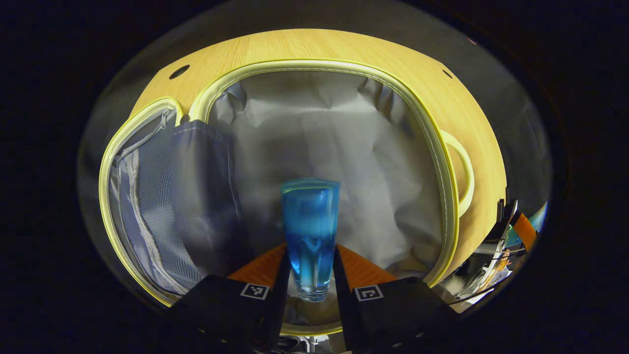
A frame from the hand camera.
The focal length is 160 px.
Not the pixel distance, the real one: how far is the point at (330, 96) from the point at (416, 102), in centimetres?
Around 10.6 cm.

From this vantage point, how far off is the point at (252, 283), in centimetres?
It's about 6.8 cm away.

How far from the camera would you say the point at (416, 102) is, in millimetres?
Depth: 125 mm.

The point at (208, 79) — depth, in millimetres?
Approximately 184 mm.

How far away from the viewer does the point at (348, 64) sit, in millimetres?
About 129 mm from the camera.

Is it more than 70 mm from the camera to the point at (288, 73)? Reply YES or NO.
YES

